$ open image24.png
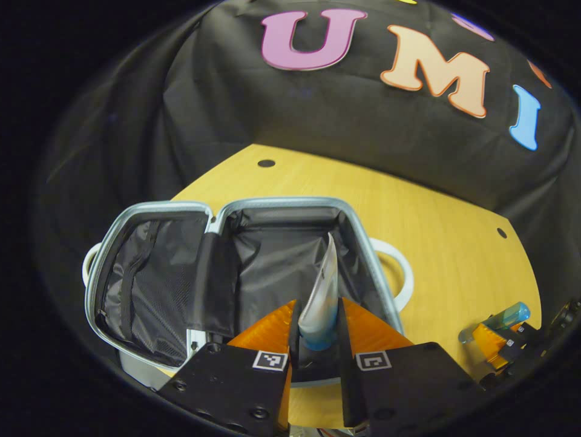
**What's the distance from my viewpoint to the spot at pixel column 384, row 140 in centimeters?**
48 cm

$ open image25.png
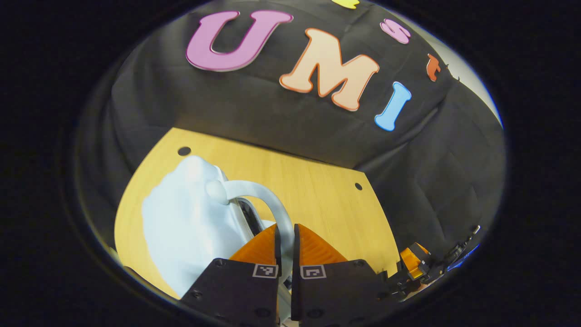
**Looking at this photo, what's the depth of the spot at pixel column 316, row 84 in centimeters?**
42 cm

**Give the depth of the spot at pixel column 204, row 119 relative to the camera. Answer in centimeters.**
49 cm

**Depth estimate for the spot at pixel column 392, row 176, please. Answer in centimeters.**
65 cm

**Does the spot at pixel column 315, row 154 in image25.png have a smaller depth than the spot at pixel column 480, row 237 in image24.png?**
no

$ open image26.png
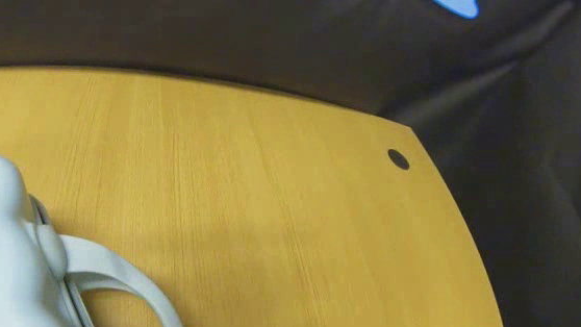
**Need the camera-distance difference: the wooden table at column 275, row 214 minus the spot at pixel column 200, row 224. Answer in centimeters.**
6 cm

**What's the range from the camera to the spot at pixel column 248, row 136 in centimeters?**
48 cm

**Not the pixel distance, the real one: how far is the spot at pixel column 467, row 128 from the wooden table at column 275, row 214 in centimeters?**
60 cm

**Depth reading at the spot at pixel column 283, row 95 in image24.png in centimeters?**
49 cm

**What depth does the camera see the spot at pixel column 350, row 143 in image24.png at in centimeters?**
54 cm

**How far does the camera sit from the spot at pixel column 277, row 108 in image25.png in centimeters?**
49 cm

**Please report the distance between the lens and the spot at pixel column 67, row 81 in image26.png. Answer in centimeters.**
42 cm

